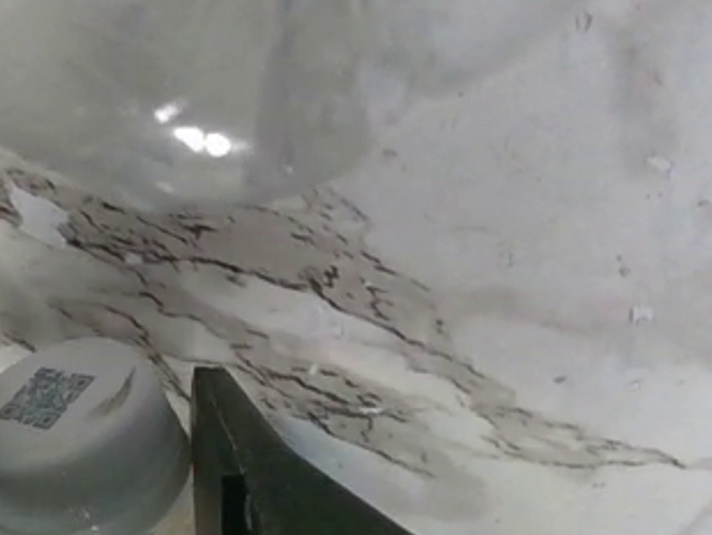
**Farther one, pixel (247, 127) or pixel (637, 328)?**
pixel (637, 328)

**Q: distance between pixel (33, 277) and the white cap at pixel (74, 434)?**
around 30 millimeters

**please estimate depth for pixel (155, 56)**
around 121 millimeters

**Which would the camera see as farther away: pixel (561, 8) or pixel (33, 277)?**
pixel (33, 277)

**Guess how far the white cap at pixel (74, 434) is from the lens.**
around 127 millimeters

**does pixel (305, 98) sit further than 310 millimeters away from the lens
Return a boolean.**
false

